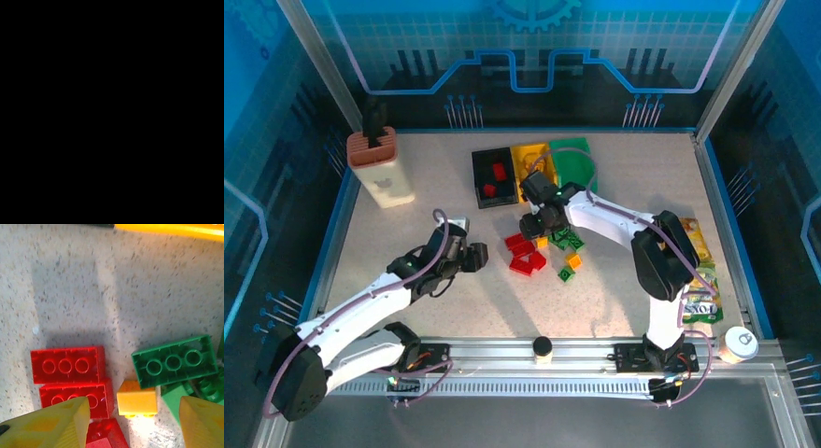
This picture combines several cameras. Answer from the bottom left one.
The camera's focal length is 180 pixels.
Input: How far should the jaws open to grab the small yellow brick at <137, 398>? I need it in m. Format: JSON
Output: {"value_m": 0.032}
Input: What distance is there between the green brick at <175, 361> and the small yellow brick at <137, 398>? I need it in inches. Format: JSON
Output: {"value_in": 1.7}
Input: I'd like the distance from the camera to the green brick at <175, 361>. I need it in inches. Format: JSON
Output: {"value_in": 5.9}
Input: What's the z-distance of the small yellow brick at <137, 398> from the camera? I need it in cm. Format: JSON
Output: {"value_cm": 14.5}
